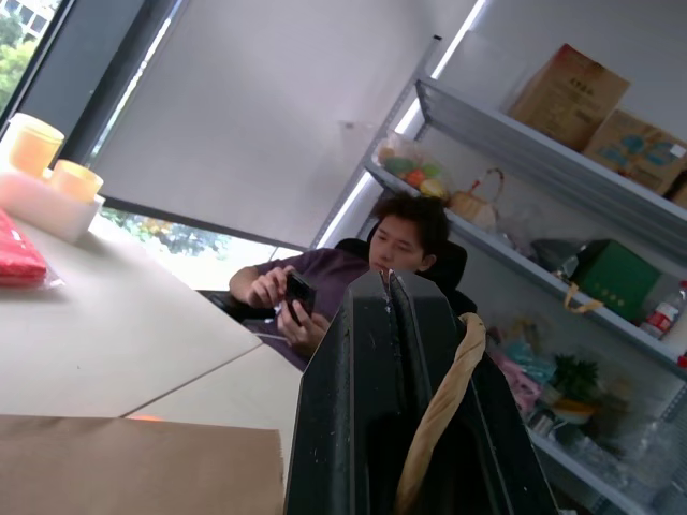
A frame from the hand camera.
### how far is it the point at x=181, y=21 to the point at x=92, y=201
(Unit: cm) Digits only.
55.7

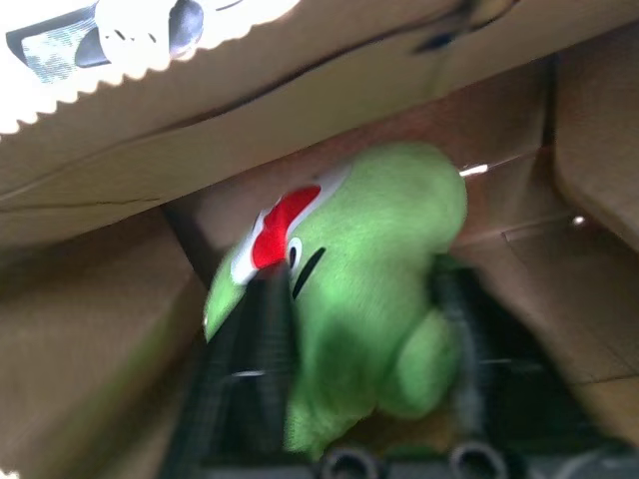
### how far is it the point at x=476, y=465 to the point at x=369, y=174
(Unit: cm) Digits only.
7.7

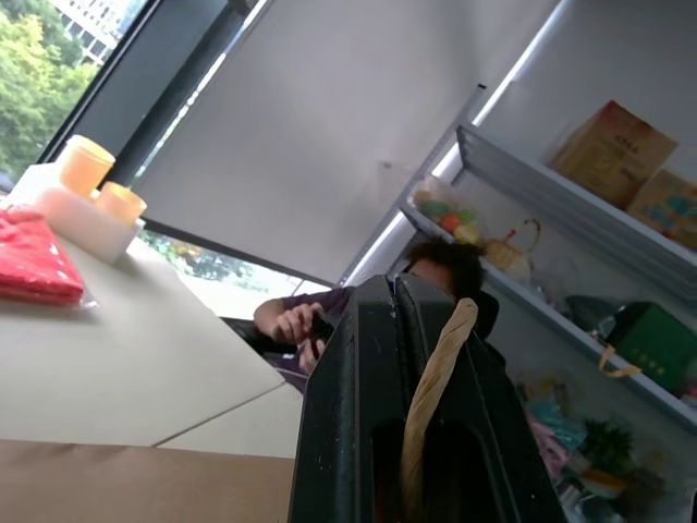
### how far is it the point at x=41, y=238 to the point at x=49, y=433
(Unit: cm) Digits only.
28.2

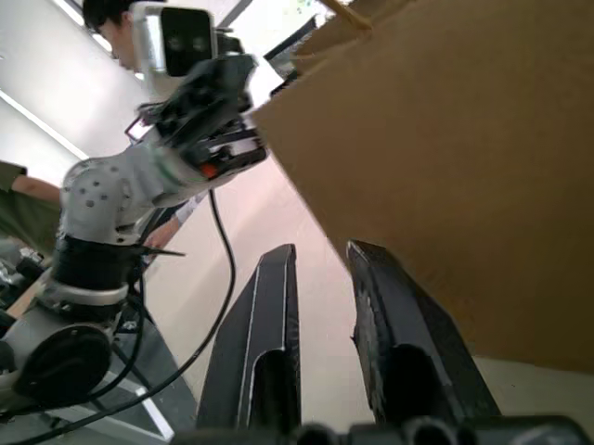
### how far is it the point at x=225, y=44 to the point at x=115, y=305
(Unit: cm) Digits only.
21.4

